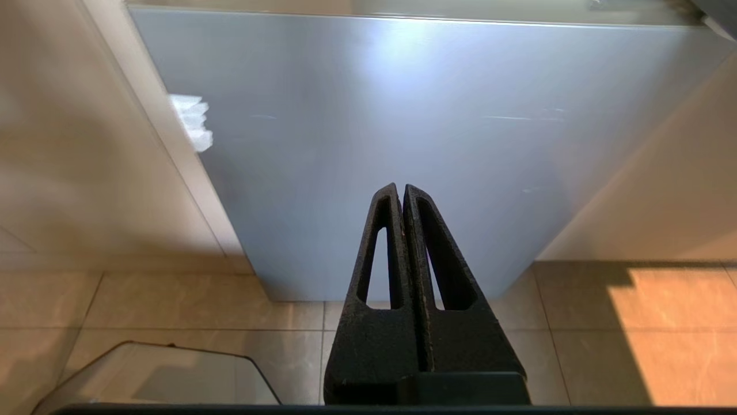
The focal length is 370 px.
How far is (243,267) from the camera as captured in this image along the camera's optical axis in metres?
1.015

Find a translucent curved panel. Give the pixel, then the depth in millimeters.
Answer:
(161, 374), 700 millimeters

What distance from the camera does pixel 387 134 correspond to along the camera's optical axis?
478 millimetres

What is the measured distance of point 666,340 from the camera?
0.960 meters

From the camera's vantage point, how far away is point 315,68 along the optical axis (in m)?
0.396

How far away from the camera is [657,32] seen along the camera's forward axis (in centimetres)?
37.5

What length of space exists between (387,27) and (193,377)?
0.695m

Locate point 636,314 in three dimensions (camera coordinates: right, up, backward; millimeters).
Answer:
(726, -292, -996)

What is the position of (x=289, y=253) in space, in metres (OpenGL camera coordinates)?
(-0.158, -0.094, -0.748)

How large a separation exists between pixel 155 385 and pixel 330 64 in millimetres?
669

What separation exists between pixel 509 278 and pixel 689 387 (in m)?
0.536

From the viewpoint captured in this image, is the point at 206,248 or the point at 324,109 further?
the point at 206,248

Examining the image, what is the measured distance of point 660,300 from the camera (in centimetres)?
102.0

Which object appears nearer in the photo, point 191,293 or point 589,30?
point 589,30

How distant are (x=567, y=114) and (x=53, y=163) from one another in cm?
79.5

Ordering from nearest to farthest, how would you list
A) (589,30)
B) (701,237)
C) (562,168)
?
(589,30)
(562,168)
(701,237)

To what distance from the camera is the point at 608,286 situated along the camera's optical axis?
3.403ft

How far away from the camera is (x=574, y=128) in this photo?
47.9 cm
